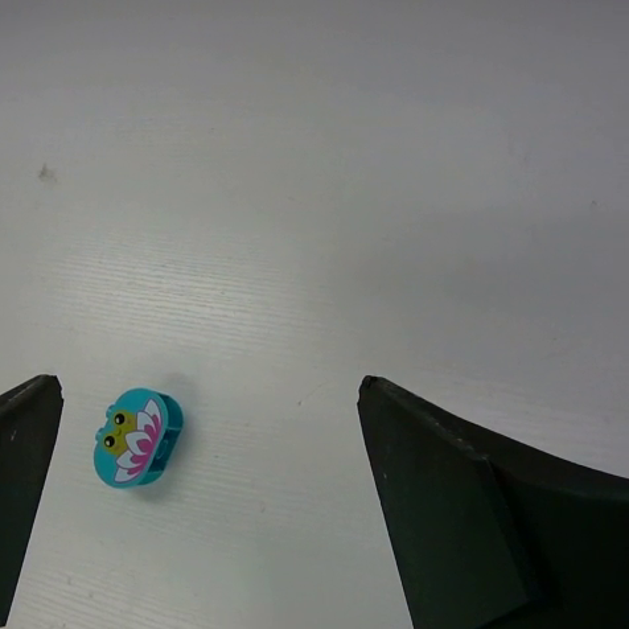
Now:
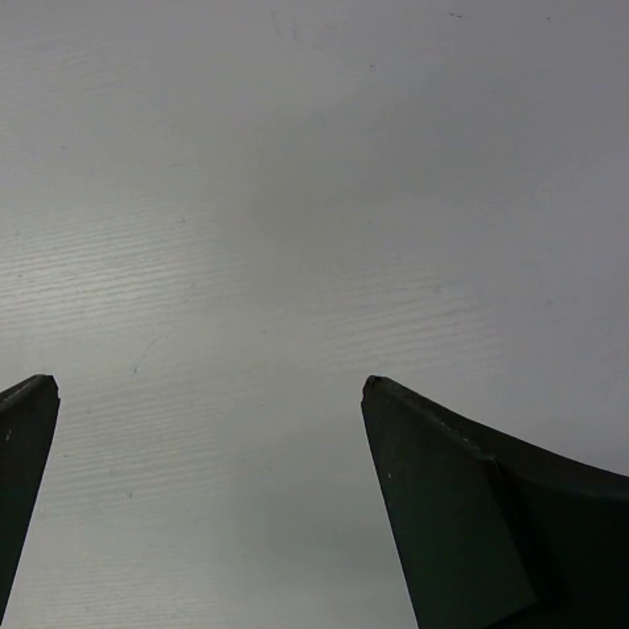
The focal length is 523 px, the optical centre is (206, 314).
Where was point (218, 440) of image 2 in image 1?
[358, 489]
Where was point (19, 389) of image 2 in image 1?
on the gripper
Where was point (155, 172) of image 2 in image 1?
[366, 240]
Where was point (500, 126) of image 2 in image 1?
out of view
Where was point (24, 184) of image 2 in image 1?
[248, 218]
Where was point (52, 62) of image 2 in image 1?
[301, 126]
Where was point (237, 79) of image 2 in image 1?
[462, 182]
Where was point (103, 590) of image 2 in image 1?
[215, 584]
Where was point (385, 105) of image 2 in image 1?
[599, 240]
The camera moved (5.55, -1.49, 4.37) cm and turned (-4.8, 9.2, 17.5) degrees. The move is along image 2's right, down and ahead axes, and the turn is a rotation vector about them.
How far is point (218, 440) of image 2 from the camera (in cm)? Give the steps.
Match in image 1: (358, 489)
Lens distortion: small
With the camera's turn undone = (358, 489) rotated by (4.8, -9.2, -17.5) degrees = (305, 398)
Shift in x = 305 - 218 = 87 px
Pixels from centre = 305 - 206 = 99 px
Depth = (focal length * move right - pixels from centre * move ahead) / shift = (523 * 5.55 - 99 * 4.37) / 87 = (2902.65 - 432.63) / 87 = 2470.02 / 87 = 28.4 cm
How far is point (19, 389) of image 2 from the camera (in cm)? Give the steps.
Match in image 1: it moves with the camera, so can't triangulate
Depth by eye: about 13.2 cm
